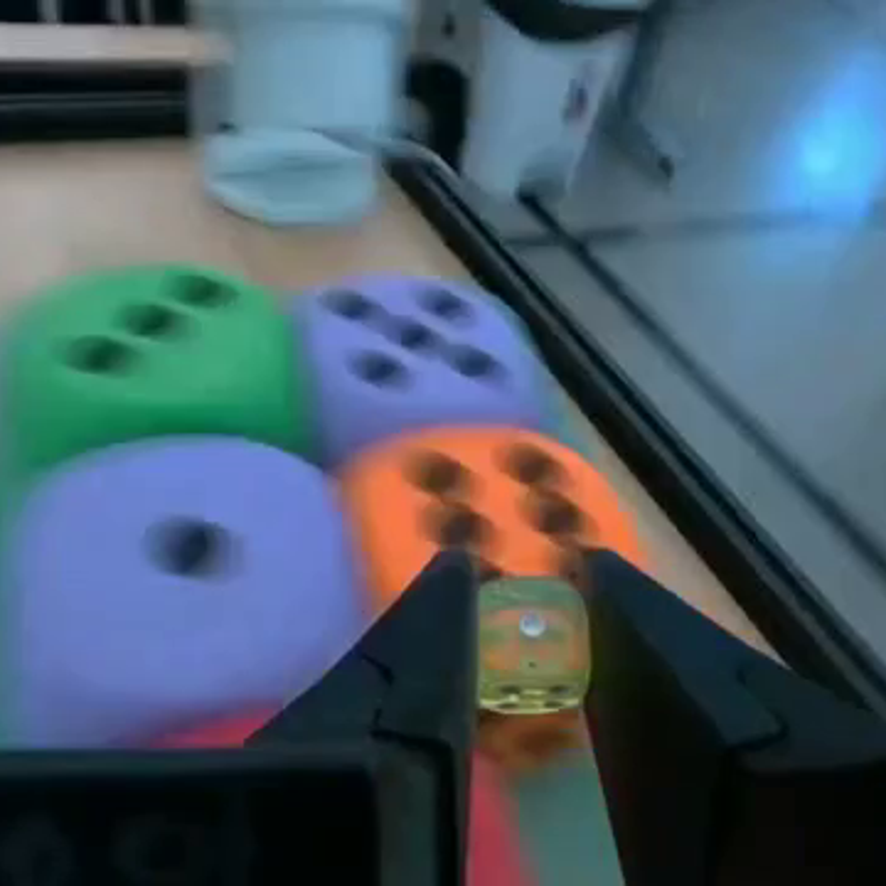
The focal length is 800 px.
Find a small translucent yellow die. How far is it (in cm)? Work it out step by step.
Location: (530, 653)
Edge pixels: (532, 577), (532, 714)
Size in the image = 714 − 577 = 137 px
Real size ≈ 1.7 cm
Distance = focal length × real size ÷ size in the image = 800 × 1.7 ÷ 137 = 9.9 cm
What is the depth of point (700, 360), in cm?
191.7
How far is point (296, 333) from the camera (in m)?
0.257
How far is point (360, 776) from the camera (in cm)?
3.5
